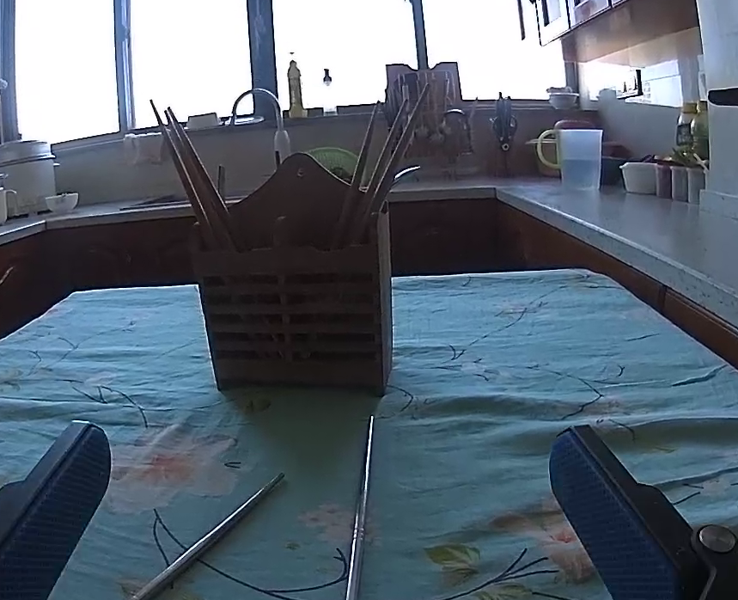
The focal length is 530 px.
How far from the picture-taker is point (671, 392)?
0.355m

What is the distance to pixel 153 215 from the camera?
4.806 ft

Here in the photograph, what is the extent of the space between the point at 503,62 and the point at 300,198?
1899 mm

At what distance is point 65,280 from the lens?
60.03 inches

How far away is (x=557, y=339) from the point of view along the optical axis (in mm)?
483

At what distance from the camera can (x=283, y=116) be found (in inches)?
75.65

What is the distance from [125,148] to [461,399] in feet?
6.526

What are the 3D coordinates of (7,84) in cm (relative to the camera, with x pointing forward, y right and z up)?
(197.4, -174.8, 103.7)

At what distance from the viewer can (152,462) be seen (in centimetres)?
31.5

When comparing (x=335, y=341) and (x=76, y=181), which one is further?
(x=76, y=181)

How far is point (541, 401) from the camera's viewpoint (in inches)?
14.41

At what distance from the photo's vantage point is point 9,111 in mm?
2011

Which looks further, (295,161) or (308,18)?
(308,18)

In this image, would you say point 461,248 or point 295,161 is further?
point 461,248

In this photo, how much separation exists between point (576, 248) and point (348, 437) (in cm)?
63.8

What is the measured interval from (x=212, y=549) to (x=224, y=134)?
75.38 inches

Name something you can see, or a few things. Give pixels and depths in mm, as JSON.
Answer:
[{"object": "wooden slatted utensil holder", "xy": [295, 324], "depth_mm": 401}, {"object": "floral teal tablecloth", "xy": [530, 457], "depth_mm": 306}]

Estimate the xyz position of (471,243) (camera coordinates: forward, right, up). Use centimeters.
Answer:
(147.9, 29.1, 15.7)
